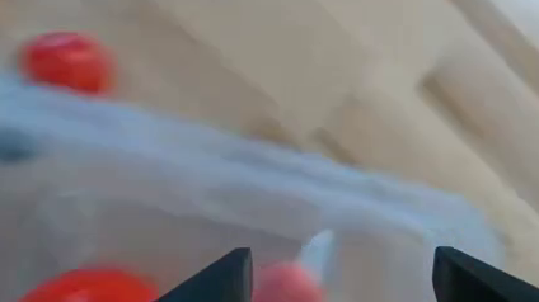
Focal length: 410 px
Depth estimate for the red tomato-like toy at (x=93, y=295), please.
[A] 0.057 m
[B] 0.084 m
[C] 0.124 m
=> C
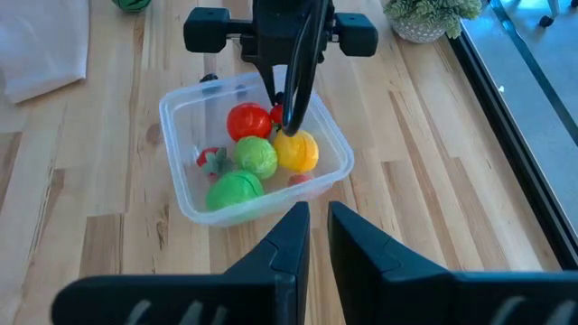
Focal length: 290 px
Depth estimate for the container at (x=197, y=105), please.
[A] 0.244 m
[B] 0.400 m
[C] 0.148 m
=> B
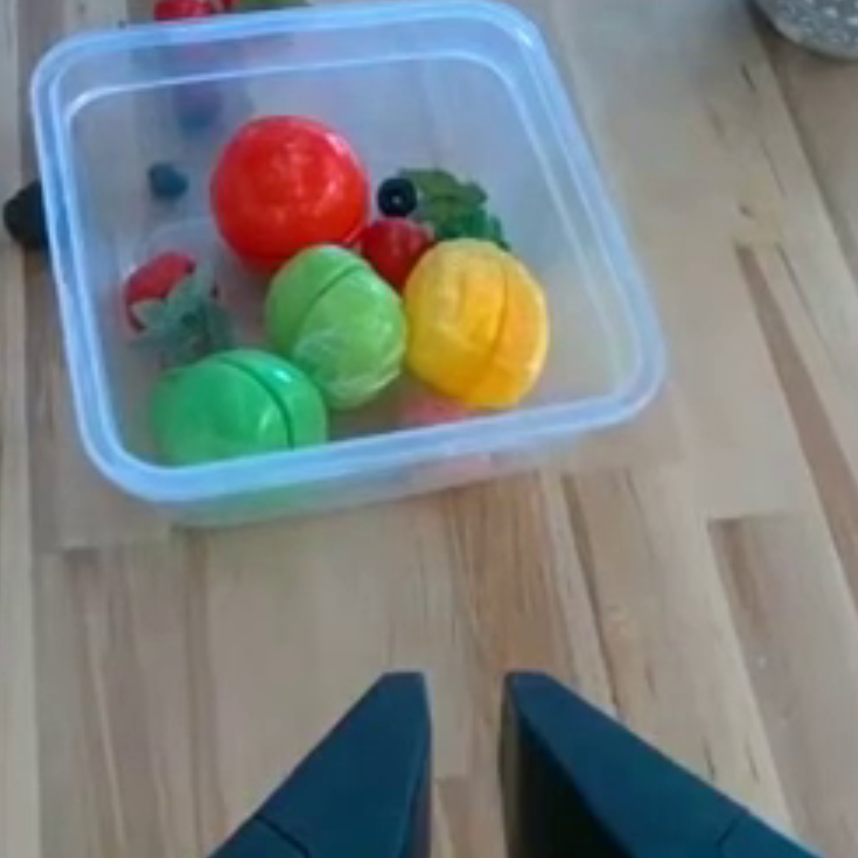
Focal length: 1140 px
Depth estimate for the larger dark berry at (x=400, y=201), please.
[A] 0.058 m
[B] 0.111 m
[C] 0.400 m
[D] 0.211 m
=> C
